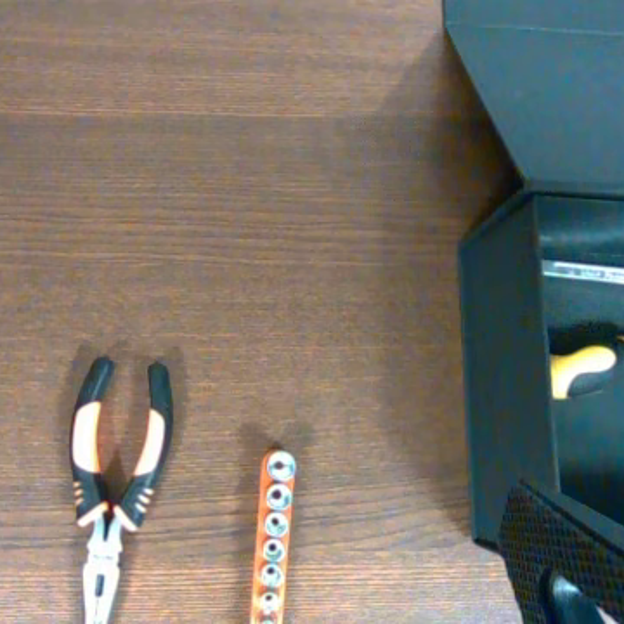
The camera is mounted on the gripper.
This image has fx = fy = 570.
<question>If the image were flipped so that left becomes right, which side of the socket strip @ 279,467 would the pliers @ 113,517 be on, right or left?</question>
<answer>right</answer>
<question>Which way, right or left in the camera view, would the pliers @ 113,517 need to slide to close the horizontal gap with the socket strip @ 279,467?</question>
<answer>right</answer>
